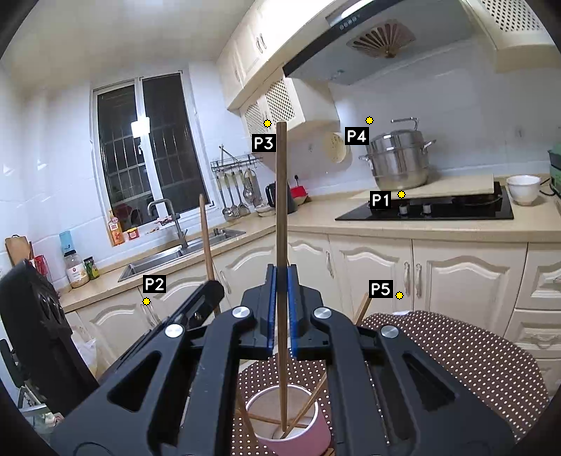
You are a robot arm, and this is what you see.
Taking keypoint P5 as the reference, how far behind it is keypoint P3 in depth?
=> It's 0.806 m farther away.
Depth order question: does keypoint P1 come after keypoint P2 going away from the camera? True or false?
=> false
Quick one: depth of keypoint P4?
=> It's about 1.168 m away.
